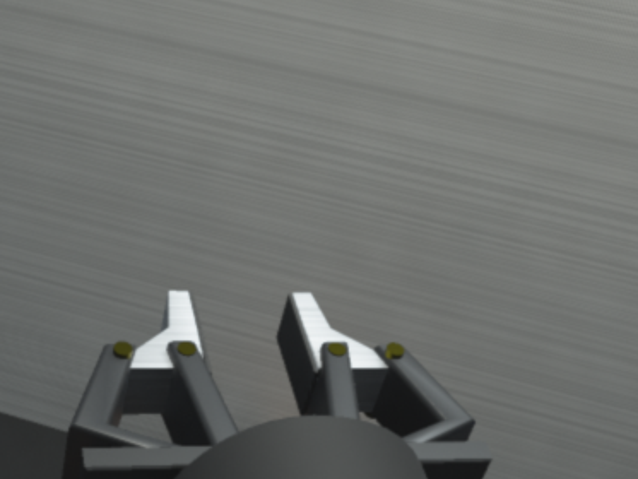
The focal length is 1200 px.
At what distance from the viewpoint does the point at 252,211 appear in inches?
21.05

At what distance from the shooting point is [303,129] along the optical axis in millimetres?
508

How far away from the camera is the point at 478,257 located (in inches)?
20.39

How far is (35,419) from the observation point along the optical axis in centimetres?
63.9

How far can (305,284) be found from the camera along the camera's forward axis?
0.548 meters

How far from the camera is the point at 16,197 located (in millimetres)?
564

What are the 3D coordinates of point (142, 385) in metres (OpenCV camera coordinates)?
(-0.041, 0.034, 0.276)

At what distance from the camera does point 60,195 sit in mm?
557

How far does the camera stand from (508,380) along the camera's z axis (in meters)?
0.546

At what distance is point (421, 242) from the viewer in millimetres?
521
